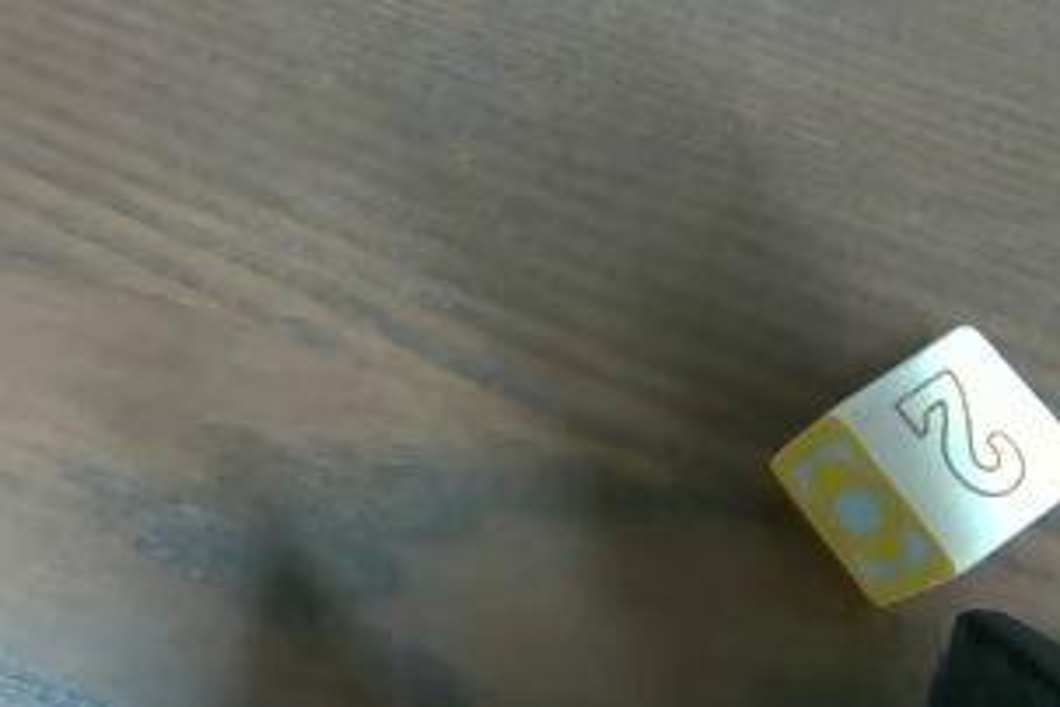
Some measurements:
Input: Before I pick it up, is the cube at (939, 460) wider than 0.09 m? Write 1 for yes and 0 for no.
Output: 0
